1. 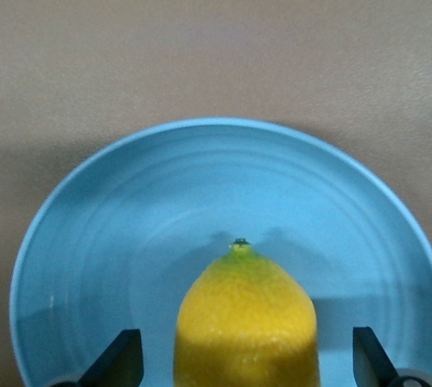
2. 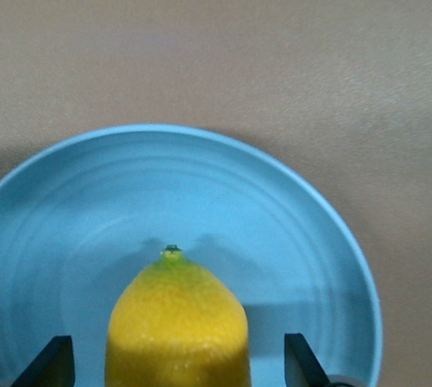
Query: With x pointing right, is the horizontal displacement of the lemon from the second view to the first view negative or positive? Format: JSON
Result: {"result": "positive"}
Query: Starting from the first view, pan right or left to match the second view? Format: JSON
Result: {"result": "right"}
